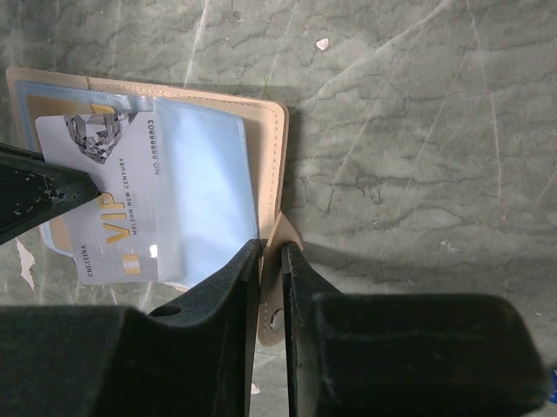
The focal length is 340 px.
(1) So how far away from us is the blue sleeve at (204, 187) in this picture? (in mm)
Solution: 152 mm
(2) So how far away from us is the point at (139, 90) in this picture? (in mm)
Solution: 149 mm
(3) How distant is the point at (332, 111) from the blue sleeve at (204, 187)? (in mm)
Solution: 65 mm
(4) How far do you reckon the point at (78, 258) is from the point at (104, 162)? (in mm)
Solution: 52 mm
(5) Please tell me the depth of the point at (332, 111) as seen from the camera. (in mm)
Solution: 127 mm
